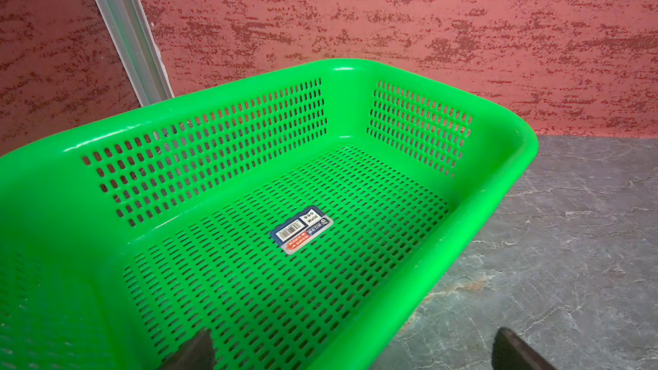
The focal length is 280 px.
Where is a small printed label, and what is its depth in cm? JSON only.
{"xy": [296, 232], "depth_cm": 26.8}
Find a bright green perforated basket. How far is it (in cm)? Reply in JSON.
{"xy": [118, 250], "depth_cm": 24.2}
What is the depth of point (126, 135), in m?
0.230
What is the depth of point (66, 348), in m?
0.150
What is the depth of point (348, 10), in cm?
36.4
